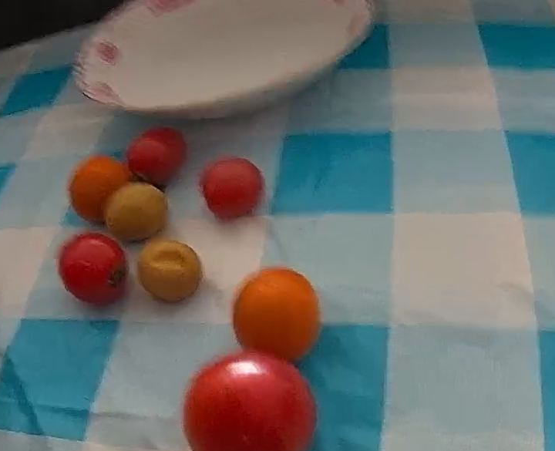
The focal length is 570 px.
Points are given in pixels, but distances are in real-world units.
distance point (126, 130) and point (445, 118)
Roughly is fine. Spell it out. Eighteen centimetres.
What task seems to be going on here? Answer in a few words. Probably putting tomatoes on a plate
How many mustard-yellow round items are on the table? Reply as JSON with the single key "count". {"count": 2}
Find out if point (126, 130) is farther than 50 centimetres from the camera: No.
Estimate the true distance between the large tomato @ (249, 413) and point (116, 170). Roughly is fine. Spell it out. Fifteen centimetres.
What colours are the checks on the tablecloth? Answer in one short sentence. The tablecloth has blue and white checks.
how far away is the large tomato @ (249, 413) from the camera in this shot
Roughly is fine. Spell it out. Sixteen centimetres.
